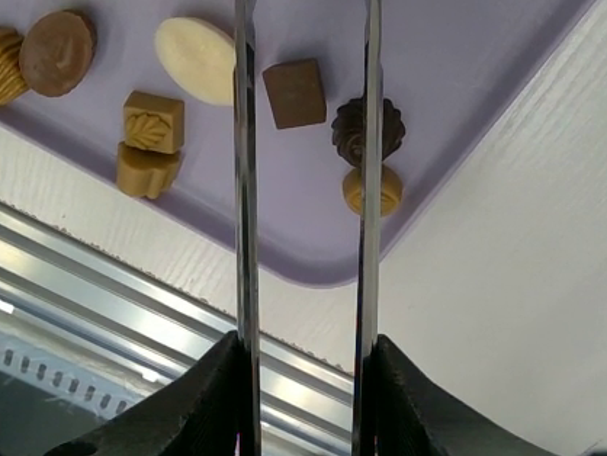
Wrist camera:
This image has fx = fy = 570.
[request] Is the target, the tray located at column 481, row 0, left or right of where the fingers are?
Options: left | right
[reply] right
[request] Teleop check — nudging the hand 5.6 cm forward, would it still be short of the chocolate located at column 294, row 83?
Options: Yes | No
[reply] Yes
[request] What's the sideways correction so the jaws line up with the chocolate located at column 294, row 83?
[reply] left 0.7 cm
[request] How far is it, along the gripper's heading, from the fingertips to the tray?
Options: 6.3 cm | 1.7 cm | 12.2 cm | 3.3 cm
[reply] 12.2 cm
